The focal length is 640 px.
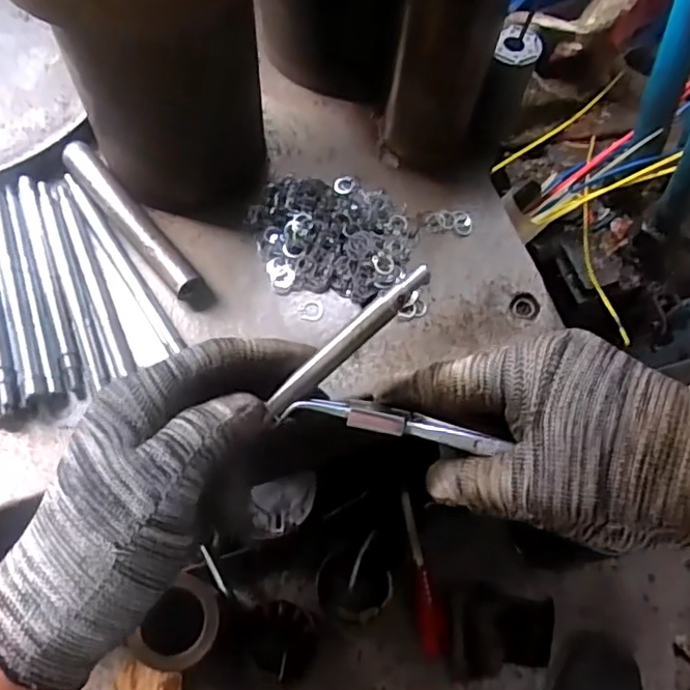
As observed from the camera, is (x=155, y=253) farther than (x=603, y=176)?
No

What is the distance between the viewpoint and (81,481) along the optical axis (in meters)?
0.24

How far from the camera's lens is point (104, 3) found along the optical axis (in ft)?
0.97

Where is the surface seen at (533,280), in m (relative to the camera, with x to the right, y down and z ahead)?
(0.129, -0.044, 0.441)

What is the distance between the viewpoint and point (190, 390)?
270mm

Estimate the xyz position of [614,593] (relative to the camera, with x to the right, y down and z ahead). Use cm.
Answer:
(32.9, 30.2, 78.5)

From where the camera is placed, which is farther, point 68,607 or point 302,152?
point 302,152

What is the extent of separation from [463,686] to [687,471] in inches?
23.83

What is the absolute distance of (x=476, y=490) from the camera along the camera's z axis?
0.900 ft

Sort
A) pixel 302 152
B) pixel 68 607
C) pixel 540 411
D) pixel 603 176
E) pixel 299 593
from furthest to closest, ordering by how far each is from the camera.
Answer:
pixel 299 593 → pixel 603 176 → pixel 302 152 → pixel 540 411 → pixel 68 607

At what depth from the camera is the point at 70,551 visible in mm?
235

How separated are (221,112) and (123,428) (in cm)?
23.8

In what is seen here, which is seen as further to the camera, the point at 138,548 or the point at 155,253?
the point at 155,253

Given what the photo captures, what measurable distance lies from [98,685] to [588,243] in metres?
0.68

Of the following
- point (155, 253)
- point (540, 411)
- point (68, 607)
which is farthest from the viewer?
point (155, 253)

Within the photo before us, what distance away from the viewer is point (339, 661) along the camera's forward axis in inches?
28.82

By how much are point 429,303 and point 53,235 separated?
0.25 meters

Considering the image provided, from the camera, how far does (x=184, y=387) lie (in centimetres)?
26.9

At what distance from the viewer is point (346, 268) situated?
427 mm

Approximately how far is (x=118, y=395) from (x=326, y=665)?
58.6cm

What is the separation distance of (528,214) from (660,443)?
13.96 inches

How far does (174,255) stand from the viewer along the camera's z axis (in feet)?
1.36

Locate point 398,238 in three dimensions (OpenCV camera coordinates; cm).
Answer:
(3.7, -7.4, 44.6)
